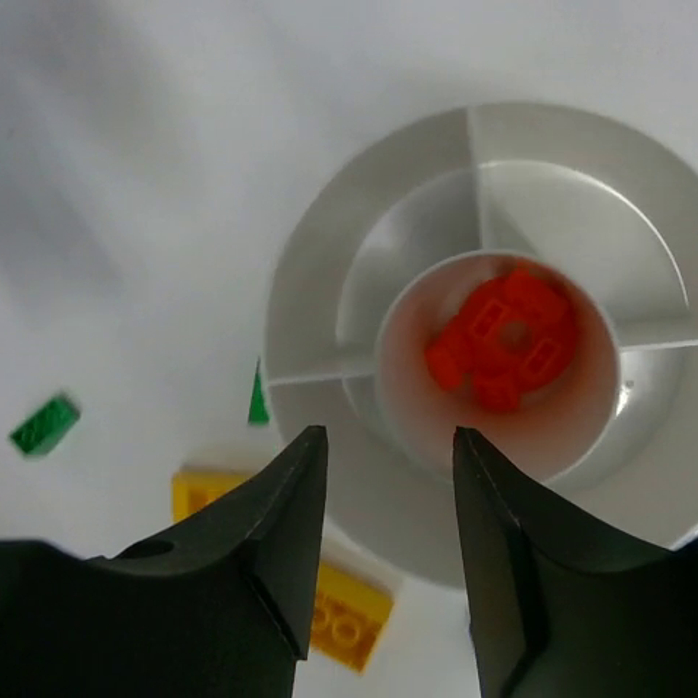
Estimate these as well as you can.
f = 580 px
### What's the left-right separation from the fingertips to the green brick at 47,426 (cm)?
18.4 centimeters left

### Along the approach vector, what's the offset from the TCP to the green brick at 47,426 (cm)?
9.1 centimeters

